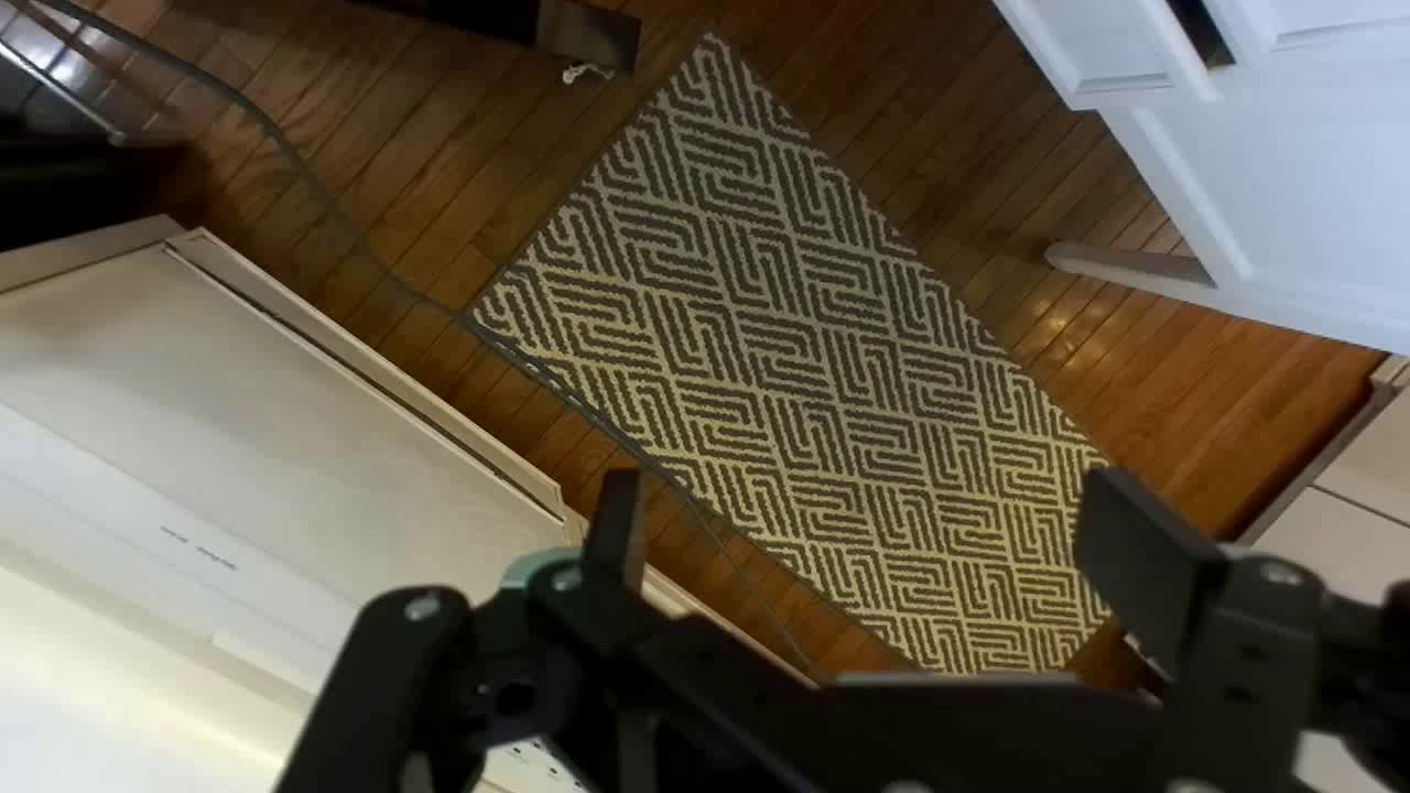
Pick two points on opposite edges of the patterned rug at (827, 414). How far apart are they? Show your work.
Real size: about 59.1 cm
Edges: (734, 524), (941, 283)
Size in pixels = sqrt((941 - 734)^2 + (524 - 283)^2) = 318 px
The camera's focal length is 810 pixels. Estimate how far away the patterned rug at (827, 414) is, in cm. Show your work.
Distance = focal length * real size / size in pixels = 810 * 59.1 / 318 = 150.5 cm
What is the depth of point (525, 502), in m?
1.154
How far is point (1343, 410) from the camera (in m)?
1.842
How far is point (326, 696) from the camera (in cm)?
9.2
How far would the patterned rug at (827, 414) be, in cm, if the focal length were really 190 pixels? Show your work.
Distance = focal length * real size / size in pixels = 190 * 59.1 / 318 = 35.3 cm
